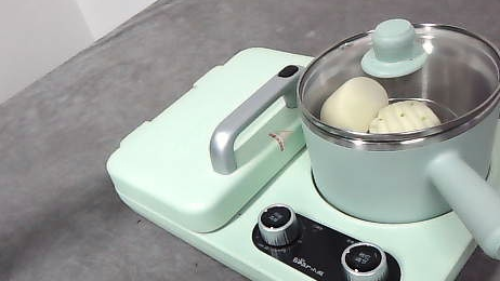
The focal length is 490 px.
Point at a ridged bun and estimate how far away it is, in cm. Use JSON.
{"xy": [405, 117], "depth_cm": 39.2}
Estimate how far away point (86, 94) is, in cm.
83.0
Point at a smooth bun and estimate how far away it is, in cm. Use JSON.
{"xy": [353, 102], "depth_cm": 42.5}
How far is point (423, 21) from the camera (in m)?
0.718
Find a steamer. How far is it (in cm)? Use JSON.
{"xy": [386, 174], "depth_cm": 36.9}
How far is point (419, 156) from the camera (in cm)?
35.2
